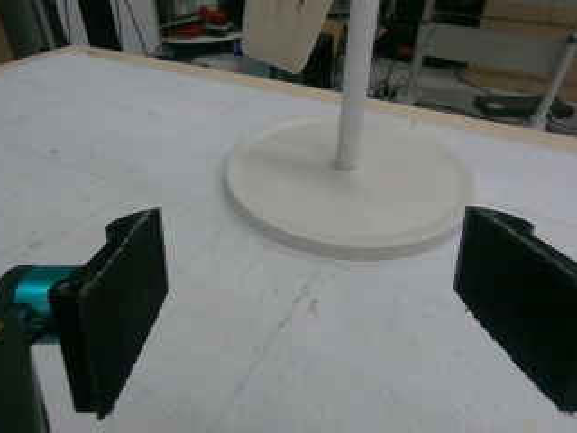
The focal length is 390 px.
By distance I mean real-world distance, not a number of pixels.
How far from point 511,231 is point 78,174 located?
353 millimetres

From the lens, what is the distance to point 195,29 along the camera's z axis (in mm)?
2915

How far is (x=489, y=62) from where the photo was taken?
6.007 ft

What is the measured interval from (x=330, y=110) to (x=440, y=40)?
67.37 inches

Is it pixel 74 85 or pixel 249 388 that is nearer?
pixel 249 388

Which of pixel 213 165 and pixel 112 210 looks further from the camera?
pixel 213 165

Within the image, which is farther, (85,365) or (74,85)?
(74,85)

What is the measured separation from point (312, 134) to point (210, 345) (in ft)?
0.791

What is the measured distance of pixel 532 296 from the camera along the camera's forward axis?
7.7 cm

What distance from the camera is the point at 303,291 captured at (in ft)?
0.796

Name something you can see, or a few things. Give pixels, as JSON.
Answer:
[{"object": "spatula blade", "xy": [282, 31]}]

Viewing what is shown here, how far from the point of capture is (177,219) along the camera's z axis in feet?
0.968

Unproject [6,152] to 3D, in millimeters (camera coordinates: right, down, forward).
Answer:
(-280, -64, 373)

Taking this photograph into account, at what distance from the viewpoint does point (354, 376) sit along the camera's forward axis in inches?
7.83

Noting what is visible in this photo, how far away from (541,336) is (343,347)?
0.146 metres

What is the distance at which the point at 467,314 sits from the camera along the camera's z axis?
0.760 feet

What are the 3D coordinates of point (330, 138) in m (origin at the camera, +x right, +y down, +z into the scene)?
(0.040, -0.076, 0.380)

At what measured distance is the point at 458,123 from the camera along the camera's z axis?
44.6 centimetres
